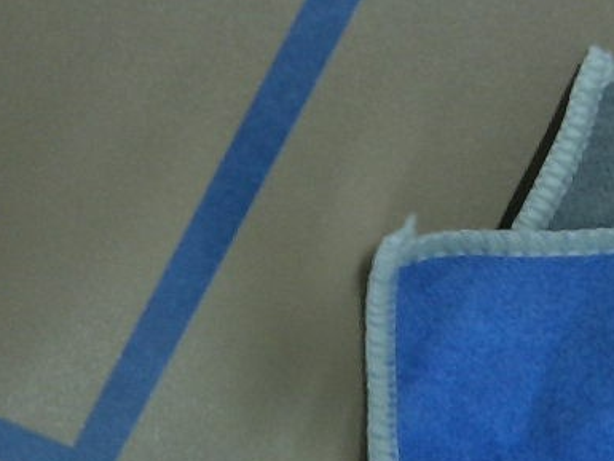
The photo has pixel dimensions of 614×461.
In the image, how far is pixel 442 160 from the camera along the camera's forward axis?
16.6cm

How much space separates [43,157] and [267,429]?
3.13 inches

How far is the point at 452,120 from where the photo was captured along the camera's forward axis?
0.537 ft

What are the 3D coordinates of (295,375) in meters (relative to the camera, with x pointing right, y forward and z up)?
(-0.003, 0.175, -0.034)

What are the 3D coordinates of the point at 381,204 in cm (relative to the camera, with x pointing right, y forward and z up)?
(1.7, 16.7, 0.6)

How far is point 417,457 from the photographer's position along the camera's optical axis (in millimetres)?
174

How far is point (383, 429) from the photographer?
17.3 cm

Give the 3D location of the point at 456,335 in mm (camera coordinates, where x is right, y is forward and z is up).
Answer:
(35, 170, -25)

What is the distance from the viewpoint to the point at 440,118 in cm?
16.3

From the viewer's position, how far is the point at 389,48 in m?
0.16

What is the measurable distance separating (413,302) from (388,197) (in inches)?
0.98

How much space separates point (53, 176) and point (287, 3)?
0.06m

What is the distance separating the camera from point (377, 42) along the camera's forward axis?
0.16 m

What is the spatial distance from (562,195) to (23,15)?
0.398ft

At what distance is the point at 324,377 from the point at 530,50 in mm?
89

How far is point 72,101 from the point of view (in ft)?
0.52

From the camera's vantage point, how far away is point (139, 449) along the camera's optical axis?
0.579ft

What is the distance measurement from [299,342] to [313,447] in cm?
2.7
